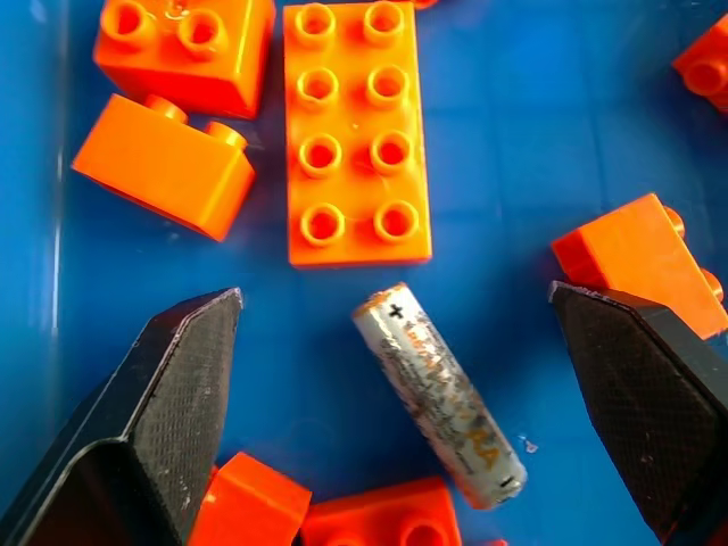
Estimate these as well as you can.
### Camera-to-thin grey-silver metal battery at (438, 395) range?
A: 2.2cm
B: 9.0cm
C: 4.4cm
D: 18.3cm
B

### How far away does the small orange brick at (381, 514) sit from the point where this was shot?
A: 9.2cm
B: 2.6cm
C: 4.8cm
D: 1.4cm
A

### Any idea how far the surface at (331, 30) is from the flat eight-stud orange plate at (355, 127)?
2.1cm.

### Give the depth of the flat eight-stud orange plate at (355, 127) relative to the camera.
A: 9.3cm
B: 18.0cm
A

